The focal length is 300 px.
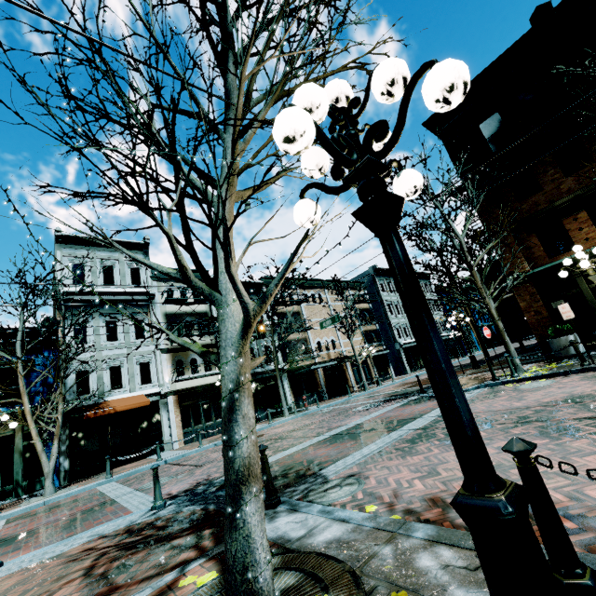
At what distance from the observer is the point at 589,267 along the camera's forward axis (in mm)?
9492

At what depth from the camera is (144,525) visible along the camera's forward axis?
5641 mm

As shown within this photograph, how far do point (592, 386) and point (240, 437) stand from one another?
9021 millimetres

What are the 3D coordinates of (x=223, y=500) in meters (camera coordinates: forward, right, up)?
(5.83, -1.47, -3.96)

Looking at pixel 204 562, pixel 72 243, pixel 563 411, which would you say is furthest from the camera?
pixel 72 243

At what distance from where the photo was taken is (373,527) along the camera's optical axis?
317 cm

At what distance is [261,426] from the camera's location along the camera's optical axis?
17406 mm

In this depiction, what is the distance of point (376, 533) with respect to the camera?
10.1 ft

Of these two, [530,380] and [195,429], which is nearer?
[530,380]

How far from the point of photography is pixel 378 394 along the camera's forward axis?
20062 millimetres

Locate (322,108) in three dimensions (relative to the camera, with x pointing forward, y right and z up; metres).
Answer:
(1.91, 0.16, 1.21)

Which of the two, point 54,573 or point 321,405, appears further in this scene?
point 321,405

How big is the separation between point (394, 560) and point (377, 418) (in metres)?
8.65

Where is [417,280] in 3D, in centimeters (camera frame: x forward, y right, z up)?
(181, 73, 10)

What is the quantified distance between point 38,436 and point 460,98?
17.3m

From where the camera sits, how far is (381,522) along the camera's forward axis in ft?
10.6

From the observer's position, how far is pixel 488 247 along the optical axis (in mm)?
11594

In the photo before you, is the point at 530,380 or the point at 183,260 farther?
the point at 530,380

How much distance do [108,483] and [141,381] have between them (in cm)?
727

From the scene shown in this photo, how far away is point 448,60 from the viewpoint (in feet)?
5.23

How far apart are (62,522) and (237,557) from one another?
8.44m

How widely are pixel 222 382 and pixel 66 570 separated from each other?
13.8 feet

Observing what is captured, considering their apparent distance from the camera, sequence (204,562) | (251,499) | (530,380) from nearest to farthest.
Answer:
(251,499) → (204,562) → (530,380)
